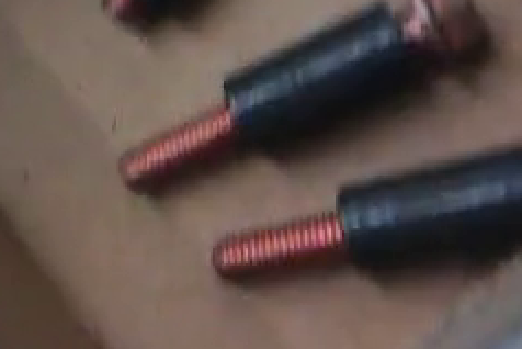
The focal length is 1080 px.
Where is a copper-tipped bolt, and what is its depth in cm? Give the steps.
Position in the image: (378, 53)
Edge pixels: (127, 181), (472, 2)
Size in the image = sqrt((472 - 127)^2 + (181 - 2)^2) = 389 px
Physical size: about 7.3 cm
Distance from the camera = focal length * physical size / size in the image = 1080 * 7.3 / 389 = 20.3 cm
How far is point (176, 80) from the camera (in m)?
0.221
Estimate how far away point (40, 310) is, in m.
0.204
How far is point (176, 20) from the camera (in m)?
0.223
